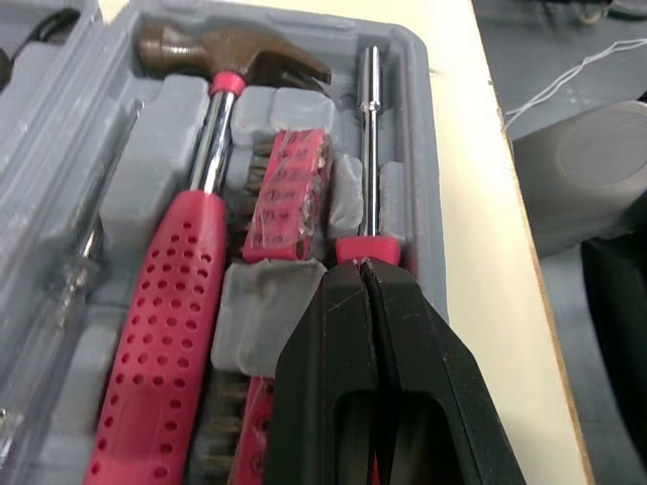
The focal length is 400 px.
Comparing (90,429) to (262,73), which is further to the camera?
(262,73)

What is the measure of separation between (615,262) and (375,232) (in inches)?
9.83

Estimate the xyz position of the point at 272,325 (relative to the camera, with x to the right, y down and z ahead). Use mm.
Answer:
(-15, 21, 100)

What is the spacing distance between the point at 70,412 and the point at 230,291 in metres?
0.047

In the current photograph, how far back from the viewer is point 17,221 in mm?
106

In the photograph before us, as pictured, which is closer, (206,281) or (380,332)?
(380,332)

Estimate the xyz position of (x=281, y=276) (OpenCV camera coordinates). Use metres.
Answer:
(-0.013, 0.009, 0.106)

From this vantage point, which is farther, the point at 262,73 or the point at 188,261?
the point at 262,73

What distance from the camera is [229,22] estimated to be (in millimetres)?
158

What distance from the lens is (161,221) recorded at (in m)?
0.116

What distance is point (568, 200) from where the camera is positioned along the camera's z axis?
27.1 centimetres

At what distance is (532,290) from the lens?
12.9 centimetres

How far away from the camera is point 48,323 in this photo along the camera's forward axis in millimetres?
101

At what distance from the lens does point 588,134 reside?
269mm

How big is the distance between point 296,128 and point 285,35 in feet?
0.171

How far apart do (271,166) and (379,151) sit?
0.125 ft

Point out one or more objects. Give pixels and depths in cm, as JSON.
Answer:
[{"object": "hammer", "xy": [214, 140], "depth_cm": 13.0}, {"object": "screwdriver", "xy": [368, 153], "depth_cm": 13.4}]

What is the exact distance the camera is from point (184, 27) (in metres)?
0.154
